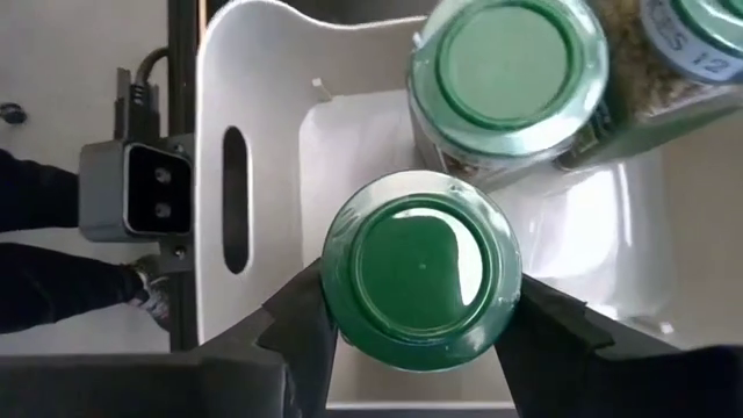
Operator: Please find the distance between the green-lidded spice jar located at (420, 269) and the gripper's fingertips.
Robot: 28 millimeters
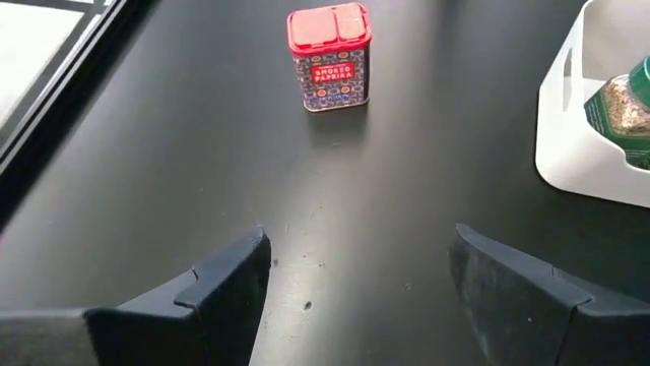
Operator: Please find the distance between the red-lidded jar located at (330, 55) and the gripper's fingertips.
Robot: 200 millimeters
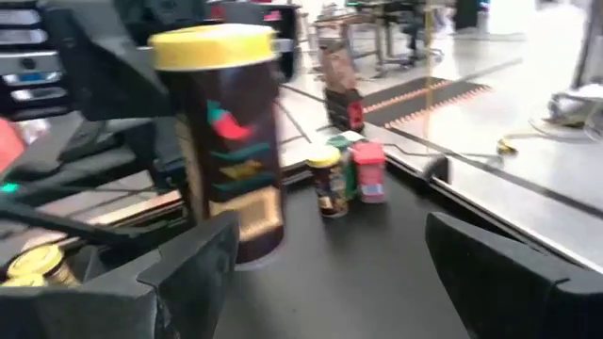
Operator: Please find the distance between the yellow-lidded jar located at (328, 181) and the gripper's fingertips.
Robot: 379 millimeters
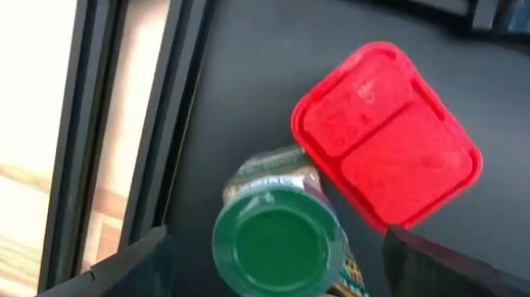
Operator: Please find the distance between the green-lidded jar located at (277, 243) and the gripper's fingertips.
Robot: 1 millimeter
